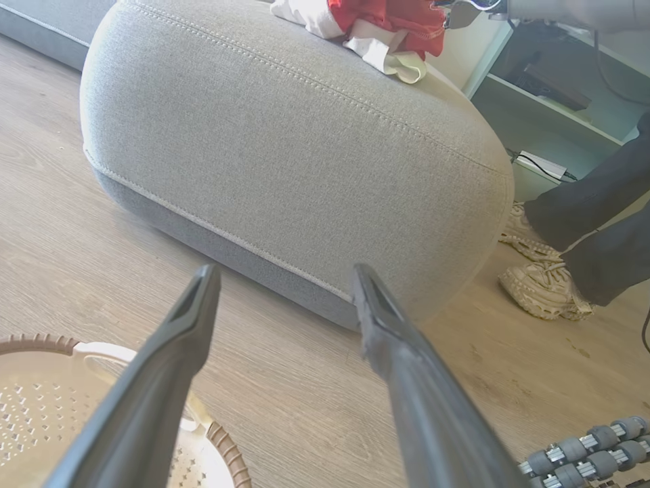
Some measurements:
3D dist the spot at (521,192) to the spot at (414,19) = 57.6 in.
3D dist the spot at (61,318) to the spot at (579,390) = 37.5 in.
3D dist the spot at (9,402) to the spot at (625,324) = 57.6 in.
the spot at (581,413) depth (from camera) = 26.6 in.
measured depth of the spot at (414,19) = 15.1 in.
distance to the spot at (521,192) minus distance to the spot at (625,324) = 20.4 in.
sensor-to-spot at (579,390) distance = 28.7 in.
